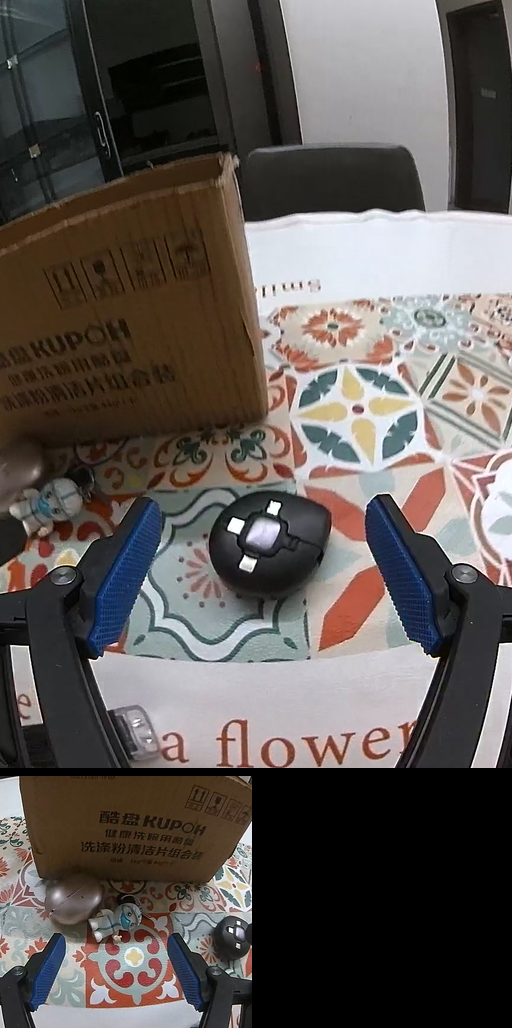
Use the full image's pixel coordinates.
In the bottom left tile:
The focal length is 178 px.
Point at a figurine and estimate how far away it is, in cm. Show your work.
Position in the image: (115, 923)
Edge pixels: (92, 932), (141, 913)
Apparent size = √((141 - 92)² + (932 - 913)²) = 53 px
Real size ≈ 4.9 cm
Depth = focal length × real size / apparent size = 178 × 4.9 / 53 = 16.5 cm
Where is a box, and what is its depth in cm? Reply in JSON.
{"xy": [135, 815], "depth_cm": 13.9}
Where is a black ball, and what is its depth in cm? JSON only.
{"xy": [232, 941], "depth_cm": 15.7}
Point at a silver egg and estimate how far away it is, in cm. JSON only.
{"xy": [73, 903], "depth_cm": 16.1}
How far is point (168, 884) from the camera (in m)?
0.22
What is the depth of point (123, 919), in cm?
15.9
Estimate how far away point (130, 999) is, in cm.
13.8
